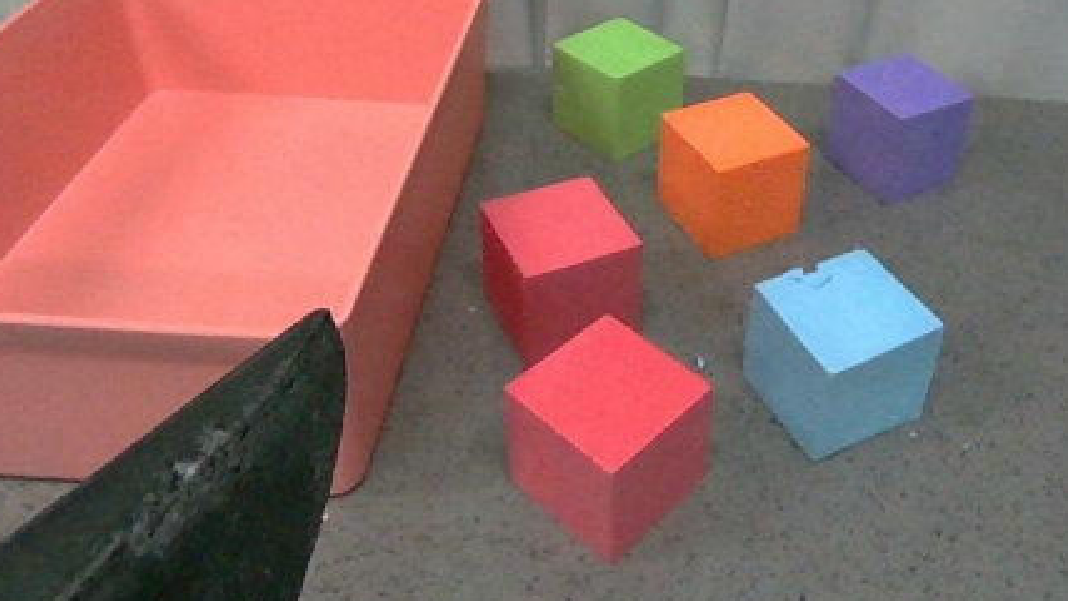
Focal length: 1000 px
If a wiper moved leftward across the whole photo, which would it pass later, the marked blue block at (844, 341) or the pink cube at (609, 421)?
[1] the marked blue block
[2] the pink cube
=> [2]
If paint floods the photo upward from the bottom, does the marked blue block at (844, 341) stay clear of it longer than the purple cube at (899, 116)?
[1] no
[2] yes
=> [1]
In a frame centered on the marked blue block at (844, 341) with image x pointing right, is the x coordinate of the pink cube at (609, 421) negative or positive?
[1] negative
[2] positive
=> [1]
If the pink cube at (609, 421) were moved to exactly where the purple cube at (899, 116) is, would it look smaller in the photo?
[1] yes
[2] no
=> [1]
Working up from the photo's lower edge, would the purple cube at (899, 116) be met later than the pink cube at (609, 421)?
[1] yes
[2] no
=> [1]
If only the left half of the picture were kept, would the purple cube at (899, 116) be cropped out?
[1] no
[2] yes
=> [2]
